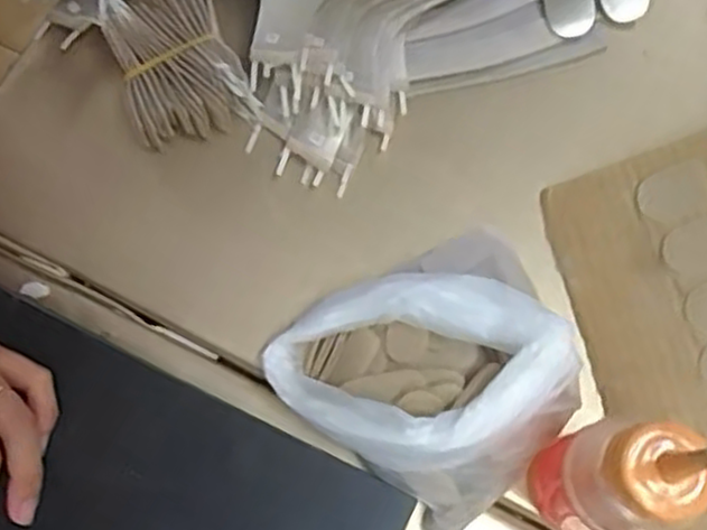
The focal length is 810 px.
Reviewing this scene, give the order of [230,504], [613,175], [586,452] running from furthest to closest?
[613,175], [230,504], [586,452]

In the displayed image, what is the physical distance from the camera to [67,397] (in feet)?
1.26

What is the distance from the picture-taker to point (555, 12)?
473mm

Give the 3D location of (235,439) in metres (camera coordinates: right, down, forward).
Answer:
(-0.057, 0.085, 0.389)

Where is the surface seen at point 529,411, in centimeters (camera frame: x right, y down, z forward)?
(7.8, 6.5, 36.3)

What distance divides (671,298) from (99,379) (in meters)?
0.28

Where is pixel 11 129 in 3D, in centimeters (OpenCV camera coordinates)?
(-19.6, -7.8, 46.0)

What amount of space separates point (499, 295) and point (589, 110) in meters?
0.14

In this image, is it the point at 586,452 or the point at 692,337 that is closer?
the point at 586,452

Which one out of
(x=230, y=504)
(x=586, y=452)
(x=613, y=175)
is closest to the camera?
(x=586, y=452)

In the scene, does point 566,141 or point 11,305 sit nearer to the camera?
point 11,305

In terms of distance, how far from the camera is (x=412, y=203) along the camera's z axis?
455mm

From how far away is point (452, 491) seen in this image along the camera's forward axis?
37.6 centimetres

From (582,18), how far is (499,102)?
0.07 metres

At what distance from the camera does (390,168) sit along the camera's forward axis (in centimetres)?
45.9

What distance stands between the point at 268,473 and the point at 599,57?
29.5 cm

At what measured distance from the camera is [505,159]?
1.501ft

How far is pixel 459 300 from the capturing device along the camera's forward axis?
0.38 m

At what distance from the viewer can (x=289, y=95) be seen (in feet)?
1.44

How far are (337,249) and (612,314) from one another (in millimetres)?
145

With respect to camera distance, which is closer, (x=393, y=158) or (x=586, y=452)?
(x=586, y=452)

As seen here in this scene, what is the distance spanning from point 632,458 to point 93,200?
1.012ft

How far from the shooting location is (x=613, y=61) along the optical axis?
1.540ft
